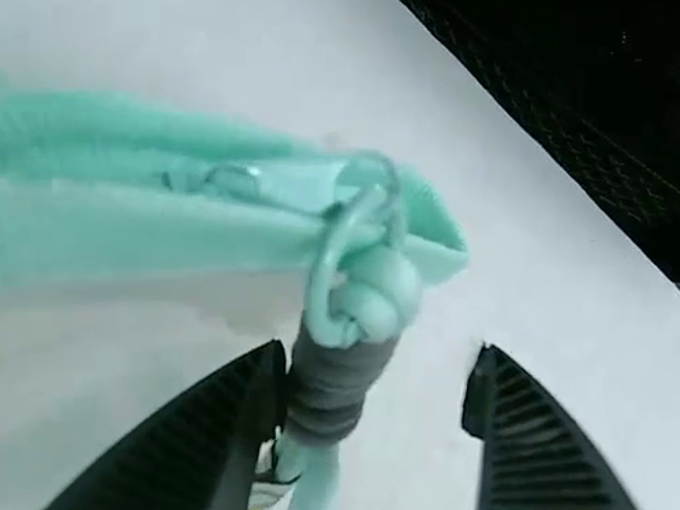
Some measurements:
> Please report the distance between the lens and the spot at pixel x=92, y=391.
24.7 cm
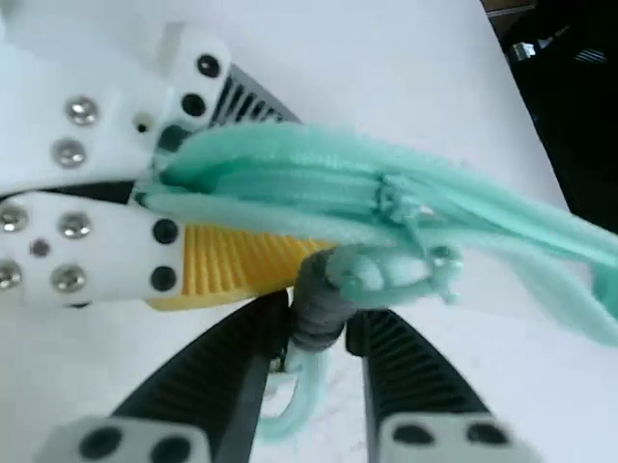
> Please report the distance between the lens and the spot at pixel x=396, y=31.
37.6 cm
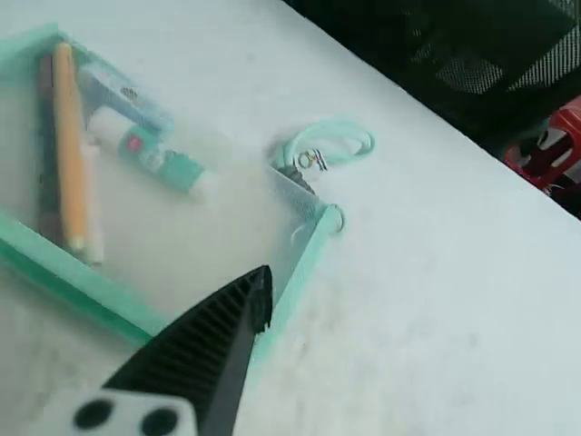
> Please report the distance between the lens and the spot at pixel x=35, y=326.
17.2 cm
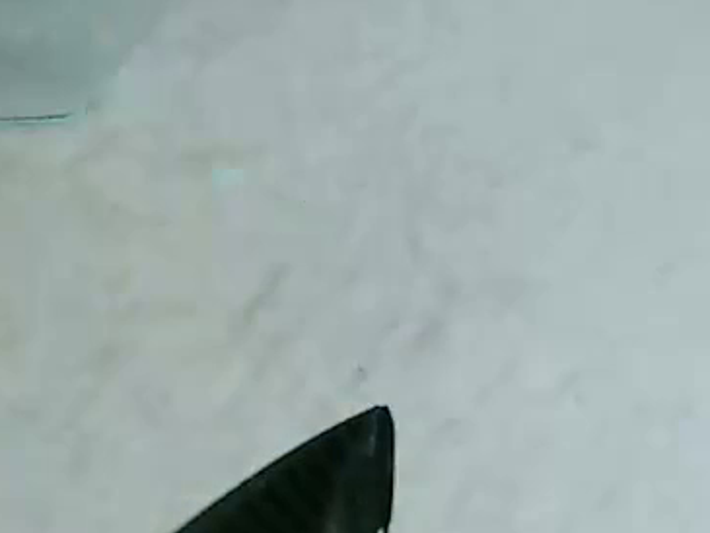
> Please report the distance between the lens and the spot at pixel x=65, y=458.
27.8 cm
